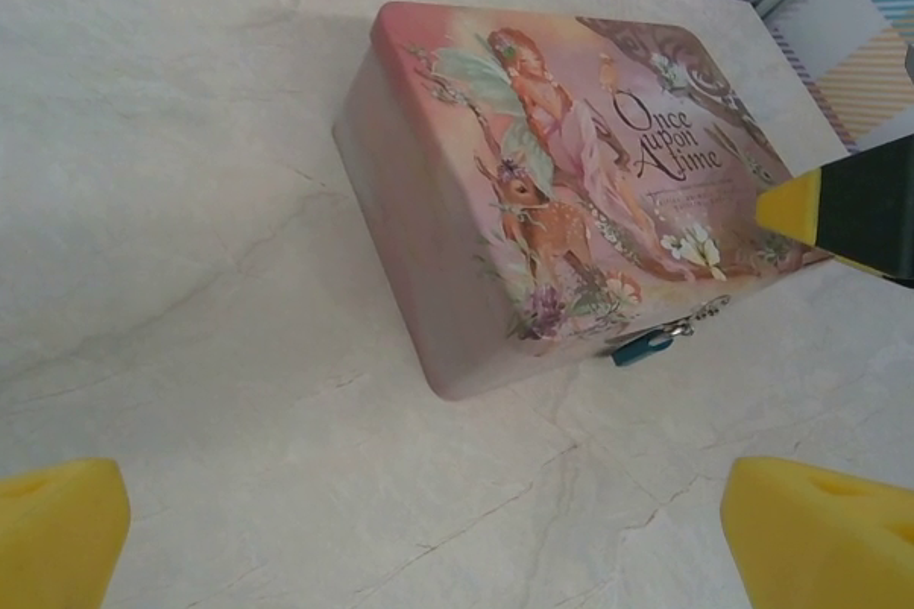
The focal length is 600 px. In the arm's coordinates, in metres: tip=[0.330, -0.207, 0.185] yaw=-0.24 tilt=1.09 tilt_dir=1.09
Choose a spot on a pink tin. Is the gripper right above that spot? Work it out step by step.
Pink tin: at (557, 172)
Where the gripper would land: (235, 584)
Offset right in the picture ≈ 0.100 m
Offset up in the picture ≈ 0.162 m
Picture right, in the arm's axes = (cos(yaw), sin(yaw)) = (cos(-0.24), sin(-0.24)) = (0.971, -0.238)
Picture up, in the arm's axes = (-sin(yaw), cos(yaw)) = (0.238, 0.971)
Move = offset right × picture right + offset up × picture up = 0.100 × (0.971, -0.238) + 0.162 × (0.238, 0.971) = (0.136, 0.134) m
Goal = tip + move = (0.330, -0.207) + (0.136, 0.134) = (0.466, -0.073) m
Length of the move = √(0.136² + 0.134²) = 0.191 m
Lined up (within 0.02 m)? 0.191 ≥ 0.02, so no
